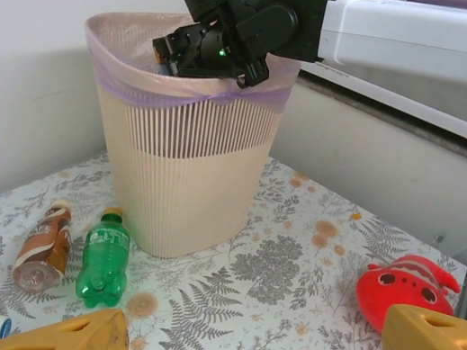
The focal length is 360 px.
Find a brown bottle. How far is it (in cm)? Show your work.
Location: (39, 269)
Opposite edges: (28, 237), (67, 257)
Size in the image = √((67 − 28)² + (257 − 237)²) = 44 px
Real size ≈ 5.5 cm
Distance = focal length × real size / size in the image = 360 × 5.5 / 44 = 45.0 cm
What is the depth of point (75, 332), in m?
0.077
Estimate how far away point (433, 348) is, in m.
0.069
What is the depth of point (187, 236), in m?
0.530
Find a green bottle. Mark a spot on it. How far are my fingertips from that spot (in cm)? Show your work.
Where the fingertips would meet: pixel (255, 324), depth ≈ 9.3 cm
Green bottle: pixel (101, 282), depth ≈ 44.2 cm
Ahead = object depth − fingertip depth = 44.2 − 9.3 = 34.9 cm
Right of the fingertips ≈ -18.6 cm
Down from the fingertips ≈ 7.7 cm
Total distance = √(ahead² + right² + down²) = √(34.9² + (-18.6)² + 7.7²) = 40.3 cm
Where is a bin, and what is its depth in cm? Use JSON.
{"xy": [189, 140], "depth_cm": 41.2}
